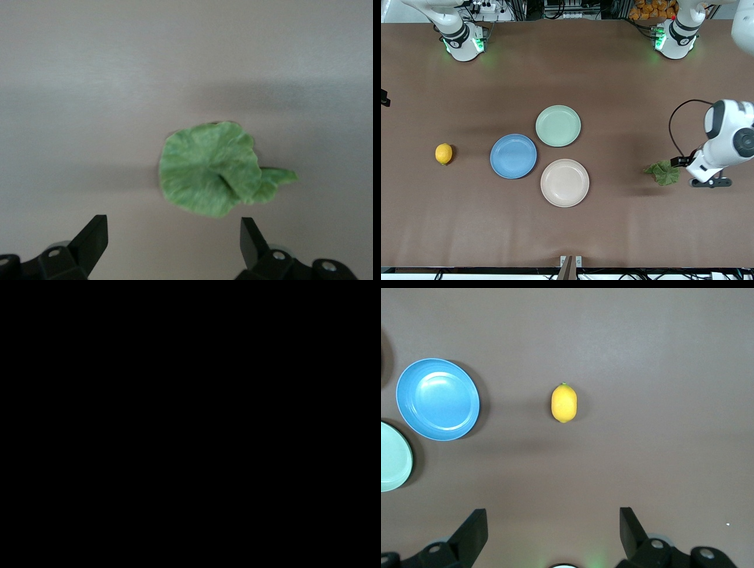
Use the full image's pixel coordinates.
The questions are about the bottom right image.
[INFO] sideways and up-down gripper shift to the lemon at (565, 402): 0.5 cm to the right, then 7.8 cm up.
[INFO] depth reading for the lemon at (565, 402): 51.6 cm.
